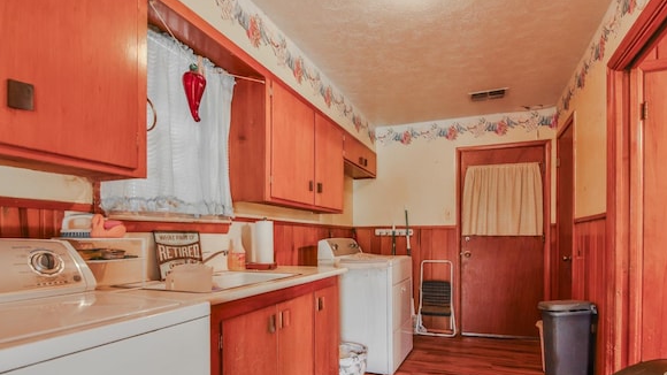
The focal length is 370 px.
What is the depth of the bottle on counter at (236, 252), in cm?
210.5
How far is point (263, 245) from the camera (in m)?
2.186
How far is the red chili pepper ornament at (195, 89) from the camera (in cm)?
178.4
